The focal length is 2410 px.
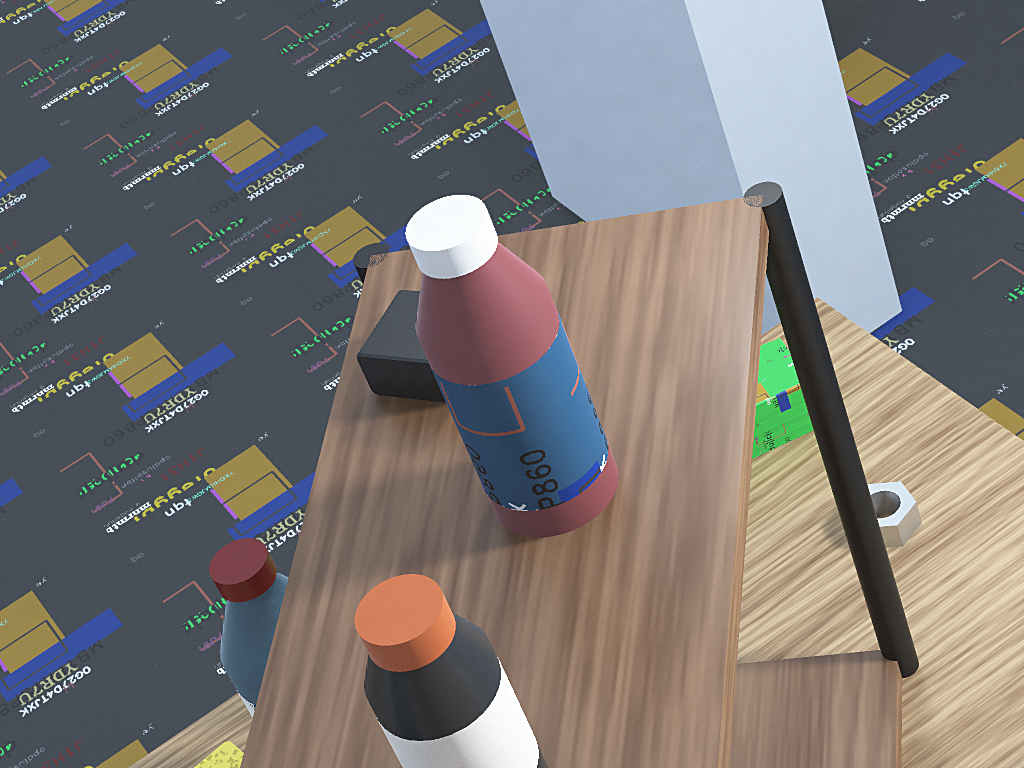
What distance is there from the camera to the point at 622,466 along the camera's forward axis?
0.93 meters

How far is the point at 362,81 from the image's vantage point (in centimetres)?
334.4

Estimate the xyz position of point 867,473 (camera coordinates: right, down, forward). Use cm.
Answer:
(19.7, 5.0, 133.3)

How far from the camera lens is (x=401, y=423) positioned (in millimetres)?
988

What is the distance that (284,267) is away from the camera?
3079 millimetres

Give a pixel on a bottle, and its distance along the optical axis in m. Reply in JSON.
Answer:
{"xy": [508, 373], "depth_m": 0.860}

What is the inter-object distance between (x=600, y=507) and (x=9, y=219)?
2.57m

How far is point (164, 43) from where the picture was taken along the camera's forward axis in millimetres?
3583

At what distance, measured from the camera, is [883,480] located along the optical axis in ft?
4.35

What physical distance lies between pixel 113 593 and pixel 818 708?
5.358 ft

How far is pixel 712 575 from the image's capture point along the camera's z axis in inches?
34.42

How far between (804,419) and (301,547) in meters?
0.48

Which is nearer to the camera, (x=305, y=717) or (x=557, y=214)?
(x=305, y=717)

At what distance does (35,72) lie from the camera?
3.63m

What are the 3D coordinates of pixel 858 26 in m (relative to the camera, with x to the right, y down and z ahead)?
(0.445, -0.459, 3.087)

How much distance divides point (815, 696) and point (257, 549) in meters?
0.29

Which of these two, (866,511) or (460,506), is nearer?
(460,506)

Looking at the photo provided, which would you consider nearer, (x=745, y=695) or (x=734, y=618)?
(x=734, y=618)
